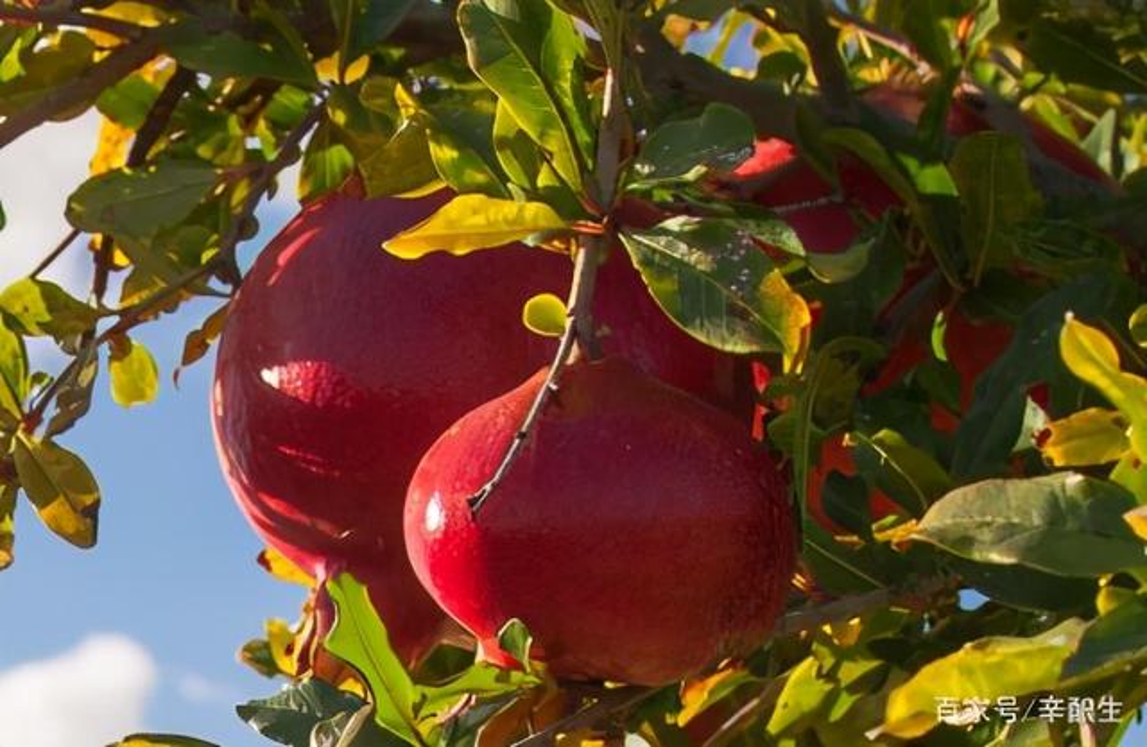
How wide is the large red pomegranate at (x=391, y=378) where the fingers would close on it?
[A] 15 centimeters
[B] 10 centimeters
B
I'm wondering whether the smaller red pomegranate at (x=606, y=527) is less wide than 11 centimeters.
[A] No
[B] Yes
B
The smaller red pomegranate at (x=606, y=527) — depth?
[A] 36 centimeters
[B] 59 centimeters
B
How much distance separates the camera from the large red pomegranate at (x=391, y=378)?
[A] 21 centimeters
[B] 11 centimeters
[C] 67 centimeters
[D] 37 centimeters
C
